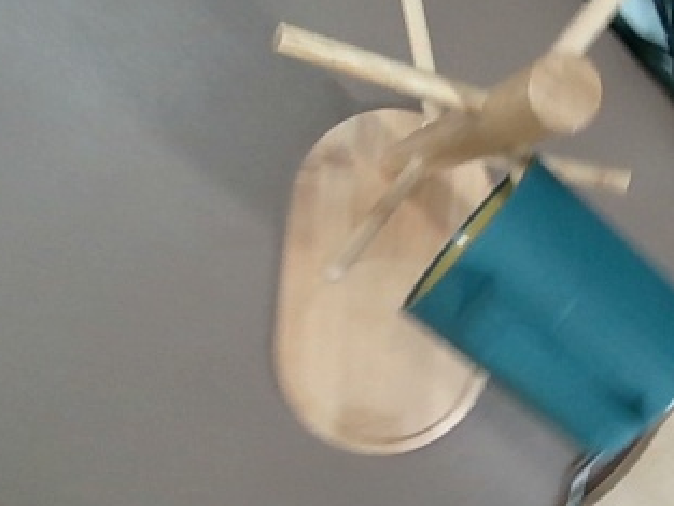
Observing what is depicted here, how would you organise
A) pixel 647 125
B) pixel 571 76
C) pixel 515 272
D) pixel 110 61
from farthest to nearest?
pixel 647 125
pixel 110 61
pixel 515 272
pixel 571 76

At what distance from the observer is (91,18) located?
52.2 cm

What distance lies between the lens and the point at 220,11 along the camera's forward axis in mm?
530

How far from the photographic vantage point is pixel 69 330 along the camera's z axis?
0.522 meters

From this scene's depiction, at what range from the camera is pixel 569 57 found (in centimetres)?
25.3

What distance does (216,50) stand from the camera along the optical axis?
1.737 ft

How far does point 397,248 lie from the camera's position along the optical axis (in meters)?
0.533

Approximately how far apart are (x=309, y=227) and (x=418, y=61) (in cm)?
15.7

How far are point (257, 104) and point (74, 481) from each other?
10.05 inches

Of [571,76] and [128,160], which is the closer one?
[571,76]

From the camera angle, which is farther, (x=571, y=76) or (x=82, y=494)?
(x=82, y=494)

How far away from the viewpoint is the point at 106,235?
524 millimetres

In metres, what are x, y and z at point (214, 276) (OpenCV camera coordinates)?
(-0.074, 0.016, 0.531)

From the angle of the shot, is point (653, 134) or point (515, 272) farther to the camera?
point (653, 134)

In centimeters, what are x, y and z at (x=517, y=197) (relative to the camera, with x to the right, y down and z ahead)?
(6.4, -2.0, 29.3)

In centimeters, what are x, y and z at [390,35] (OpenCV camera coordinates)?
(3.6, -13.6, 54.1)

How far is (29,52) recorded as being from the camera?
20.40 inches

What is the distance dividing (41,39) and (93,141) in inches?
2.45

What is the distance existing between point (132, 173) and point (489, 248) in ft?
0.973

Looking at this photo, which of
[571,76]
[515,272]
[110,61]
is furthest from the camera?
[110,61]

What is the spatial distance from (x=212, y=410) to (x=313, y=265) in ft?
0.362

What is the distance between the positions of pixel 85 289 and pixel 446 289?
0.295 metres

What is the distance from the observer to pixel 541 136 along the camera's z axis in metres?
0.266
